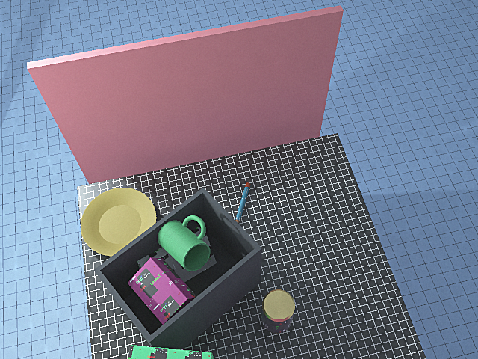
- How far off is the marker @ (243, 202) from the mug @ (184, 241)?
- Around 0.34 metres.
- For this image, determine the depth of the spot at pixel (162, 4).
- The camera is 2.84 metres from the spot at pixel (162, 4).
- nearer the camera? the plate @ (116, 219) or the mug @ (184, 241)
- That would be the mug.
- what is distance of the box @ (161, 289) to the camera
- 1.12 metres, roughly.
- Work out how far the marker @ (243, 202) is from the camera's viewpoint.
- Roughly 1.44 metres from the viewpoint.
